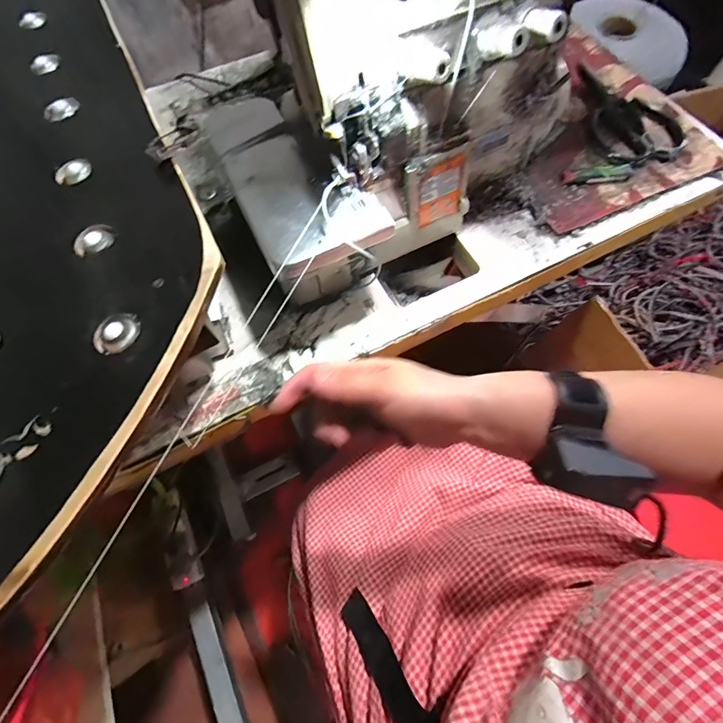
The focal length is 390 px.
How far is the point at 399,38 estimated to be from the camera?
0.932 ft

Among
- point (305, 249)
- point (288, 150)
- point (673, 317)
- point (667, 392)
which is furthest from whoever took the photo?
point (673, 317)

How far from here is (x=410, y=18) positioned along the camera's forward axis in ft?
0.93

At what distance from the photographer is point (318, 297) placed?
41.8 centimetres

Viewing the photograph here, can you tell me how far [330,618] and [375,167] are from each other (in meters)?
0.51

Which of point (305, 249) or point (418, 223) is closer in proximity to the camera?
point (305, 249)

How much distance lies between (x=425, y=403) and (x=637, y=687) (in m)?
0.16

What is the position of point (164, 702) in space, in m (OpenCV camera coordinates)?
(-0.430, 0.745, 0.856)

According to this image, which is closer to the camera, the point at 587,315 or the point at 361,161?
the point at 361,161

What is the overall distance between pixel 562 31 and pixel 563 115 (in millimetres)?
270

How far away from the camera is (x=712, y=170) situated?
1.571ft

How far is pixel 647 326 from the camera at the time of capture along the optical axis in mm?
751

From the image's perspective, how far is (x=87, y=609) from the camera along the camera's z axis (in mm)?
598

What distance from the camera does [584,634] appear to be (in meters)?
0.21

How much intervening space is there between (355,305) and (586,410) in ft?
0.80

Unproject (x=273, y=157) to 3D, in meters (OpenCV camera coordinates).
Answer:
(-0.086, -0.198, 0.380)

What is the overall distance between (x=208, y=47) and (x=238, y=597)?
6.014 ft

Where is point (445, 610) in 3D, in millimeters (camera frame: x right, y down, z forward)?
(79, 235, 370)

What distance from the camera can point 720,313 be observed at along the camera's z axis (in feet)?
2.40

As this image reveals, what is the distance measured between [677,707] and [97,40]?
74.2 centimetres

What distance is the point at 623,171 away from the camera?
0.47 metres

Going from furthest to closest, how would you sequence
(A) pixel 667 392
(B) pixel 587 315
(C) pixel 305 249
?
(B) pixel 587 315
(C) pixel 305 249
(A) pixel 667 392

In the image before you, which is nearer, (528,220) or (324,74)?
(324,74)
